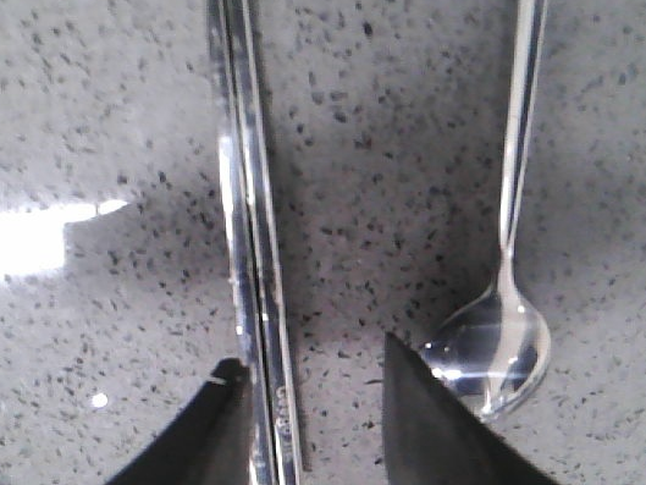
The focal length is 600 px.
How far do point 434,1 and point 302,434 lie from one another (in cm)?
11.5

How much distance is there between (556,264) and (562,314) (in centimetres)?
1.5

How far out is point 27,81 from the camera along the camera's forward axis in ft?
0.432

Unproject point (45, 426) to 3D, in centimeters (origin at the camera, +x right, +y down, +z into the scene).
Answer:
(-7.1, 4.7, 15.4)

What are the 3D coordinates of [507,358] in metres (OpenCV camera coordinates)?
(0.049, 0.031, 0.163)

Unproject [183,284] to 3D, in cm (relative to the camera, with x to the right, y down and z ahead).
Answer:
(-3.5, 1.0, 14.9)

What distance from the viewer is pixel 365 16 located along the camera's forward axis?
13.8 cm

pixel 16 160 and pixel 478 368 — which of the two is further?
pixel 478 368

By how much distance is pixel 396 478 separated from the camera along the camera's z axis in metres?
0.106

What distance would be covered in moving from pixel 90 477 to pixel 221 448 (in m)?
0.095

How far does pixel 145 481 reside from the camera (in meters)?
0.074

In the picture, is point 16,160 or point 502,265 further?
point 502,265

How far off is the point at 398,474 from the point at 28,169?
0.103m

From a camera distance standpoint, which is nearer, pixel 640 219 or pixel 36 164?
pixel 36 164

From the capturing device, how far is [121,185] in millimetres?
141

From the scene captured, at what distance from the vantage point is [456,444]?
0.268ft

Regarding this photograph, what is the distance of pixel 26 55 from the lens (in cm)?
13.0

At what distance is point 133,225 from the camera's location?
14.3cm

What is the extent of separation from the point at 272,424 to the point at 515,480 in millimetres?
99

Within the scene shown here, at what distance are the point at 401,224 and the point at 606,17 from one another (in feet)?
0.226

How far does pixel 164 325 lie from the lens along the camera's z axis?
15.1 cm
